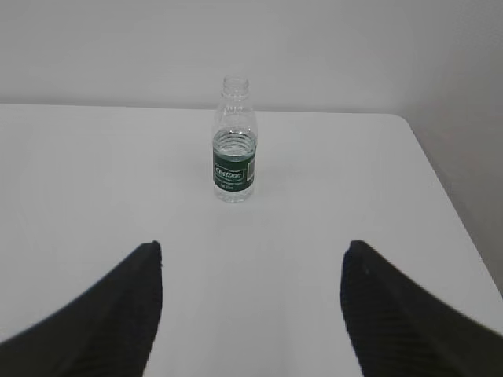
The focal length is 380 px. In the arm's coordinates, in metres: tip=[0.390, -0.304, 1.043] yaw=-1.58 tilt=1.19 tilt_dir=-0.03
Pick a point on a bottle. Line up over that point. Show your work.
Bottle: at (234, 140)
Where the gripper would land: below the picture
Gap right in the picture: about -0.002 m
Gap up in the picture: about 0.299 m
Picture right, in the arm's axes = (cos(yaw), sin(yaw)) = (cos(-1.58), sin(-1.58)) = (-0.009, -1.000)
Picture up, in the arm's axes = (-sin(yaw), cos(yaw)) = (1.000, -0.009)
Move = gap right * picture right + gap up * picture up = -0.002 * (-0.009, -1.000) + 0.299 * (1.000, -0.009) = (0.299, -0.001) m
Goal = tip + move = (0.390, -0.304) + (0.299, -0.001) = (0.689, -0.305) m
Distance to move = sqrt(0.299^2 + (-0.001)^2) = 0.299 m
Lined up before moving (within 0.02 m)? 0.299 >= 0.02, so no
